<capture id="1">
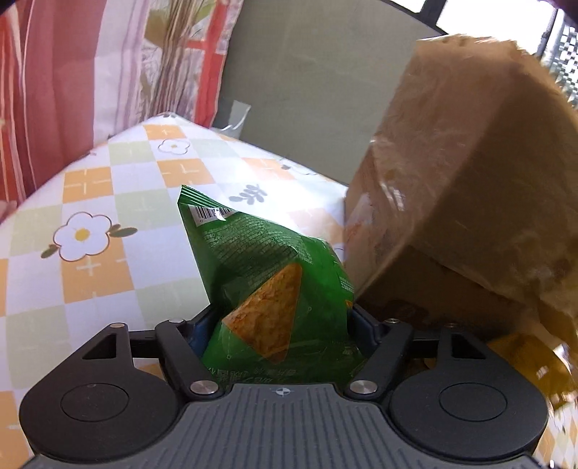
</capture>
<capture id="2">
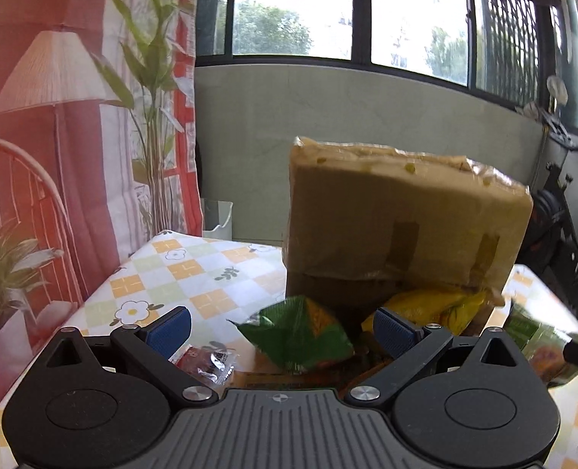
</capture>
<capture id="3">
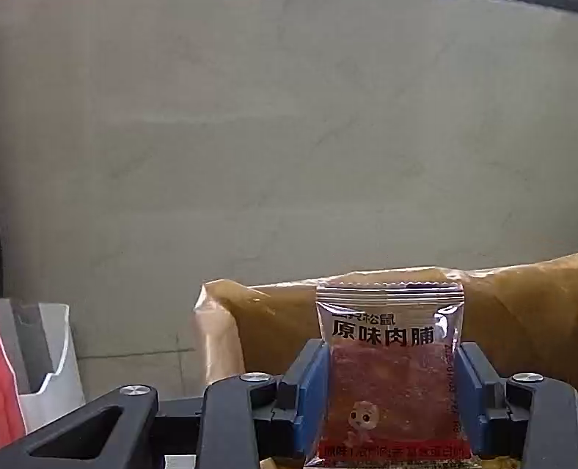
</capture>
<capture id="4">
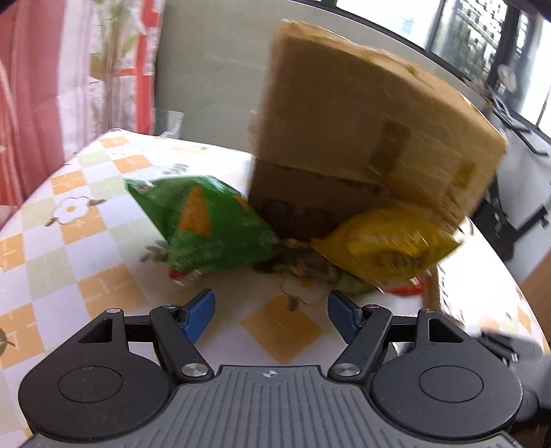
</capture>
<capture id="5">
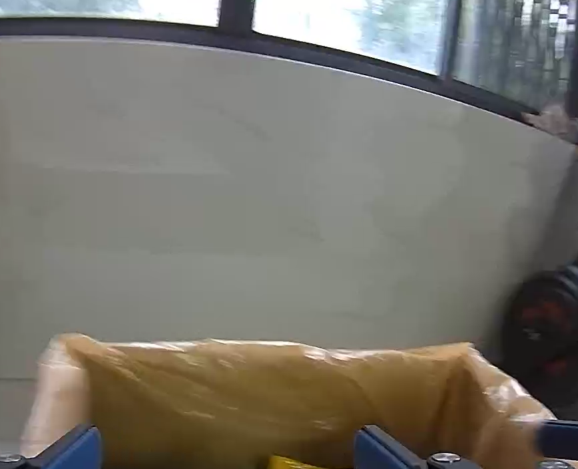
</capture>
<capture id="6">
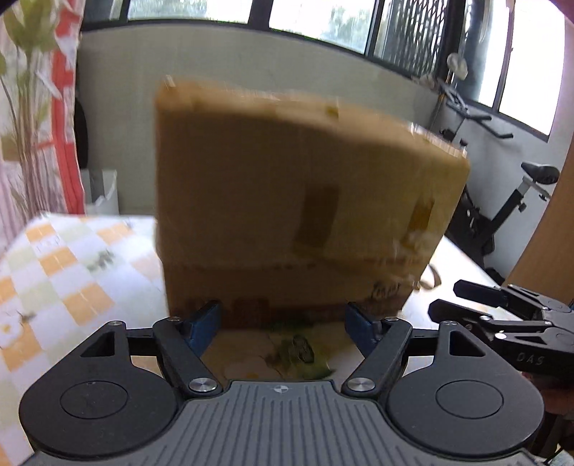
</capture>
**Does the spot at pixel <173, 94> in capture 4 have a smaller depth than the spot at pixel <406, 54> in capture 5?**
yes

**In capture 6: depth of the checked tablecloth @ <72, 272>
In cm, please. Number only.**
27.1

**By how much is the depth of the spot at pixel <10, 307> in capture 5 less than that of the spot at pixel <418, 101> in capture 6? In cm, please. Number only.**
29.7

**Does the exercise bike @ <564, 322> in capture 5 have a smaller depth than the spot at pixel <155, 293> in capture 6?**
no

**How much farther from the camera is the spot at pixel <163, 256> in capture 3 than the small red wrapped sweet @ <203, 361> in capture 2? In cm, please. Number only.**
108.4

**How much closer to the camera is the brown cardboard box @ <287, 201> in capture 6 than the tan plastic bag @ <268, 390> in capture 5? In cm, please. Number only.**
12.1

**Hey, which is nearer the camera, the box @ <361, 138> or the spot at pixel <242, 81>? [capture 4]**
box @ <361, 138>

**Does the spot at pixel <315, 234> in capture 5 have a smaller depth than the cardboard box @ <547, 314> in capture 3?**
no

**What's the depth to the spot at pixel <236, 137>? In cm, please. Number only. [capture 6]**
15.6

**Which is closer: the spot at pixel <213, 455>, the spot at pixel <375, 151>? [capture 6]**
spot at pixel <213, 455>

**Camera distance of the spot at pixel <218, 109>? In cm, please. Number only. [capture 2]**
131.9

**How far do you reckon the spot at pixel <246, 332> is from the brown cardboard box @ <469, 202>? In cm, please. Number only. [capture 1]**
12.6

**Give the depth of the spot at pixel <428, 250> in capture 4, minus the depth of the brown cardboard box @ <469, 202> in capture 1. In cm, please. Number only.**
8.4

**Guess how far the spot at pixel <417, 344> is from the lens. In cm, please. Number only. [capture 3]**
13.9

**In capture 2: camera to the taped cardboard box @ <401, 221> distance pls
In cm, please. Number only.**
27.4

